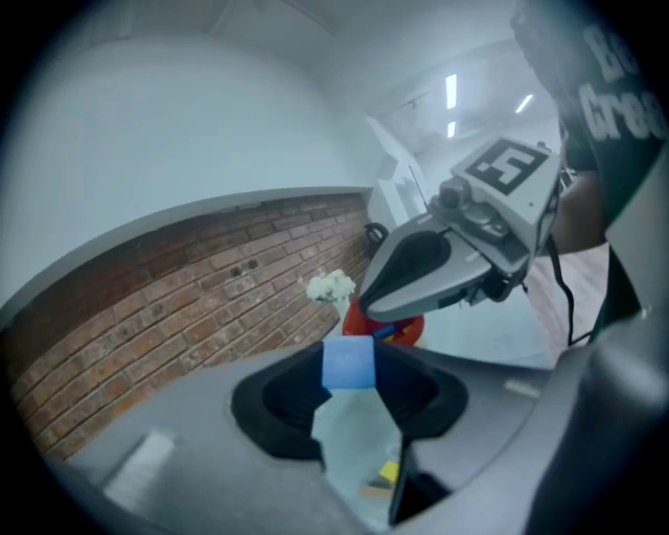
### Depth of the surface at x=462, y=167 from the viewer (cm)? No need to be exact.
11 cm

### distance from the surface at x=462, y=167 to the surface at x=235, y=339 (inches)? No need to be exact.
27 in

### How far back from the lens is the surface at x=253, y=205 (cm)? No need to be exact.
62 cm

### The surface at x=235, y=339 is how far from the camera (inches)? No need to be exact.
18 in

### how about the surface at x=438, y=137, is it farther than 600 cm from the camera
nope

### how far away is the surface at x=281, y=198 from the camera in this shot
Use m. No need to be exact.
0.70 m

